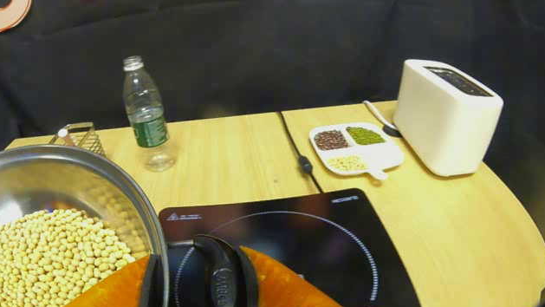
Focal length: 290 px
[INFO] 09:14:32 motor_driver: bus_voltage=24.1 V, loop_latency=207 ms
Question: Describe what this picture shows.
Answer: A wooden table against a dark cloth backdrop holds a black cooktop, a metal bowl of pale yellow beans, a clear bottle, a white sectioned dish of beans and a white appliance, with orange gripper fingers at the bottom.

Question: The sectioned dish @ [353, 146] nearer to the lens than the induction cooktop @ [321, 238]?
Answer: No

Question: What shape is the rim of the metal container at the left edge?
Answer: The rim of the metal container is round.

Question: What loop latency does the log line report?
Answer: 207 ms

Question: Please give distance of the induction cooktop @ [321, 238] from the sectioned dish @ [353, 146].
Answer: ~25.2 centimeters

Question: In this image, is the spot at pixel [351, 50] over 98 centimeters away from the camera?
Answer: No

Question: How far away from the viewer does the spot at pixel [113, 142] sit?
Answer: That's 55.6 centimeters.

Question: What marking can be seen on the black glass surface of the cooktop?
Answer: It has a thin, light curved line on it, like part of a circle.

